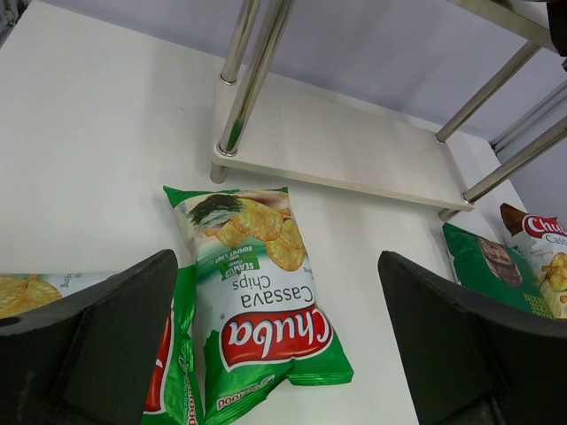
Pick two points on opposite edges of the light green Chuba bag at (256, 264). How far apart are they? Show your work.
Actual size ≈ 22.4 cm
Opposite edges: (244, 191), (277, 385)
Apparent size = √((277 - 244)² + (385 - 191)²) = 197 px
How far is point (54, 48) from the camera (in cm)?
55.1
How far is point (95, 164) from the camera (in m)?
0.464
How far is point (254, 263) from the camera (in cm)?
37.6
